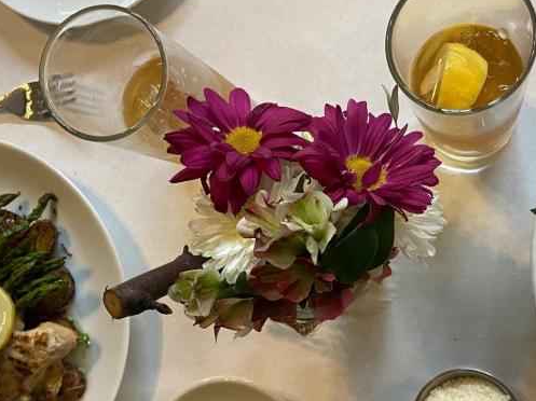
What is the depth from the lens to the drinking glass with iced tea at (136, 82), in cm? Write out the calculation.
Opposite edges: (51, 35), (177, 128)
True span parallel to the image plane ≈ 9.9 cm
Span in pixels = √((177 - 51)² + (128 - 35)²) = 157 px
Focal length ≈ 840 px
Depth = focal length · true span / span in pixels = 840 · 9.9 / 157 = 53.0 cm
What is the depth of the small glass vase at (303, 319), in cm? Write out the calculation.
Opposite edges: (296, 307), (320, 324)
True span parallel to the image plane ≈ 1.6 cm
Span in pixels = √((320 - 296)² + (324 - 307)²) = 29 px
Depth = focal length · true span / span in pixels = 840 · 1.6 / 29 = 46.3 cm
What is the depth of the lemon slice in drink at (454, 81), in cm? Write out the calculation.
Opposite edges: (470, 48), (439, 108)
True span parallel to the image plane ≈ 4.0 cm
Span in pixels = √((470 - 439)² + (108 - 48)²) = 68 px
Depth = focal length · true span / span in pixels = 840 · 4.0 / 68 = 49.4 cm
